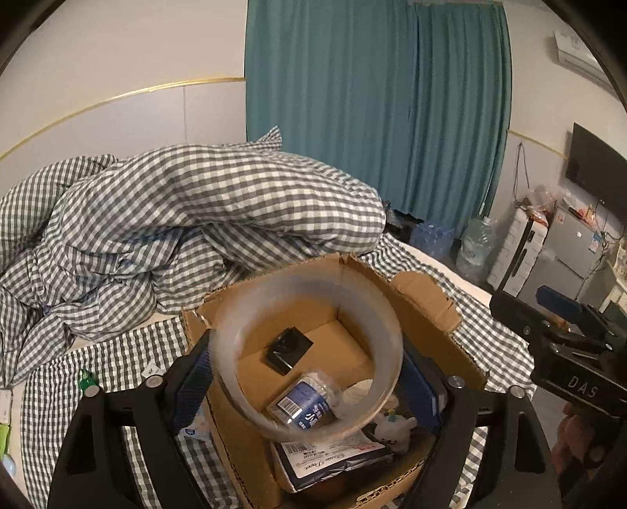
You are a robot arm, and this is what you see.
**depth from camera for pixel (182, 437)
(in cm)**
25.4 centimetres from the camera.

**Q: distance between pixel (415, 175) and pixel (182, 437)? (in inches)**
Close to 98.8 inches.

